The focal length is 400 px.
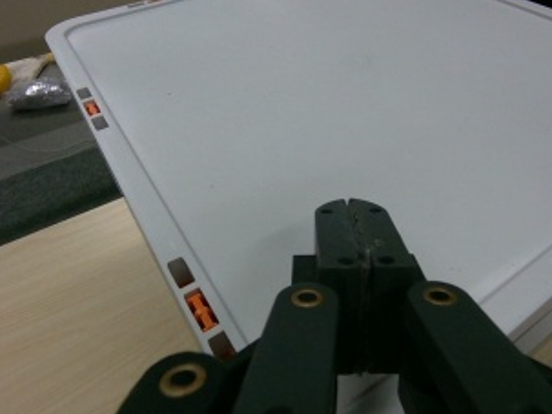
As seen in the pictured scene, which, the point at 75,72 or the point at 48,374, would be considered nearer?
the point at 75,72

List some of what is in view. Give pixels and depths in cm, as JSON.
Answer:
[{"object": "white box lid", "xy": [405, 106], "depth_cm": 15.8}]

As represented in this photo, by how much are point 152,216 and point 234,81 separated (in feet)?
0.27

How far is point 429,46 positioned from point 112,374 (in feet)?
0.90

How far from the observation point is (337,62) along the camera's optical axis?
184 mm

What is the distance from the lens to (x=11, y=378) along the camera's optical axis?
27.5cm

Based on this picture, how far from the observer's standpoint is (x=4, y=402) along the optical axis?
0.27m

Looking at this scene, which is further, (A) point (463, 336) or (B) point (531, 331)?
(B) point (531, 331)

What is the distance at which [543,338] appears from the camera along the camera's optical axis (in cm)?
24.8

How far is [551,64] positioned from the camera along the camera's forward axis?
6.73 inches

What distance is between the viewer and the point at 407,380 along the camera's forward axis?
71 millimetres

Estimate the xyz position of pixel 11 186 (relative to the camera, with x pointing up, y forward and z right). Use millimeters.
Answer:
(66, 1394, -866)

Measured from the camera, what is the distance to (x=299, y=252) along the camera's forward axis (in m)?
0.10

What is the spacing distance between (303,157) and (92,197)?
1331 millimetres

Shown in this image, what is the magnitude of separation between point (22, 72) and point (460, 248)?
2253 mm

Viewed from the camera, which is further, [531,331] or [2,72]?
[2,72]

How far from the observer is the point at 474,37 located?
0.19 meters

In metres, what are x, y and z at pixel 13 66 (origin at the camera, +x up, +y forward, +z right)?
(0.652, 1.957, -1.209)
